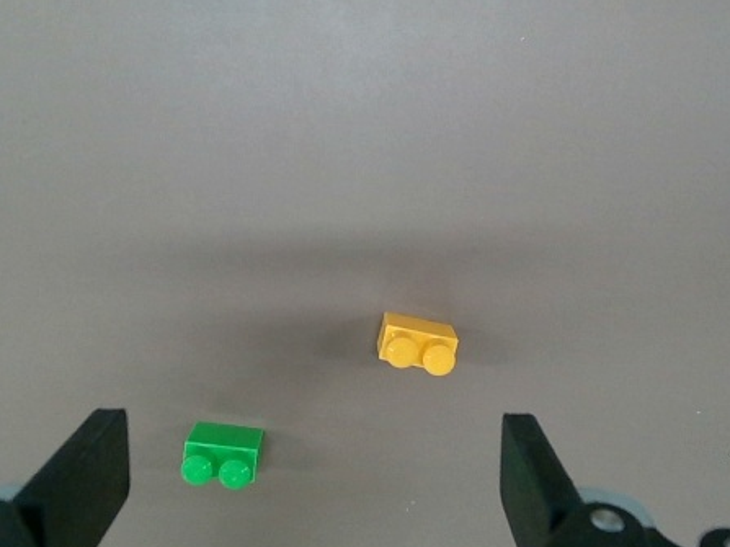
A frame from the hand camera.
Measured against the yellow block seen at (418, 345), the green brick seen at (222, 454) falls to the left in the image.
the on-screen vertical direction for getting the green brick seen at (222, 454) to the yellow block seen at (418, 345) is up
